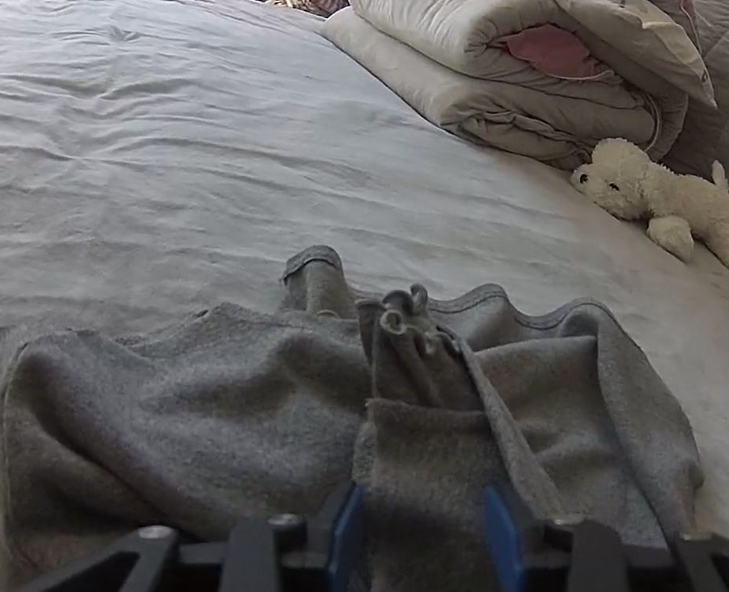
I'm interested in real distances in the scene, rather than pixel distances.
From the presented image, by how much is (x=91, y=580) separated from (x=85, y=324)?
19.2 cm

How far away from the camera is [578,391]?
0.334 metres

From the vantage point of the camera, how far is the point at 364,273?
388 millimetres

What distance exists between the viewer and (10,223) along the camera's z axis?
0.962 feet

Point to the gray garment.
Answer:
(241,405)

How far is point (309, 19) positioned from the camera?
4.466 ft

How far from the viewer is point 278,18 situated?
1.224 metres

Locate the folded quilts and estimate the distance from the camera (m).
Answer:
(507, 32), 0.781 m

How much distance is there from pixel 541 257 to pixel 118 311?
1.299 feet

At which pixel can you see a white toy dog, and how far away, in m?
(663,192), 0.763 m

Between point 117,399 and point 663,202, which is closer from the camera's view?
point 117,399

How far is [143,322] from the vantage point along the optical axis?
0.869ft

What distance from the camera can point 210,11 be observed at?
108.1cm

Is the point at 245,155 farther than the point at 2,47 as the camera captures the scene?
No

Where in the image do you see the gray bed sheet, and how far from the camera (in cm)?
[74,128], 42.3 cm

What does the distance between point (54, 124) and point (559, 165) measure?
0.751 m

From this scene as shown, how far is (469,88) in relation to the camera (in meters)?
0.818

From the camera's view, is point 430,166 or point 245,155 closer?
point 245,155

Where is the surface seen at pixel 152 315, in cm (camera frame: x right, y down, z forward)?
(-10.2, 0.8, 27.3)

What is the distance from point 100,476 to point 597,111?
3.099 ft

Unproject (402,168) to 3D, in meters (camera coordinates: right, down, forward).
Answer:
(0.037, -0.132, 0.602)
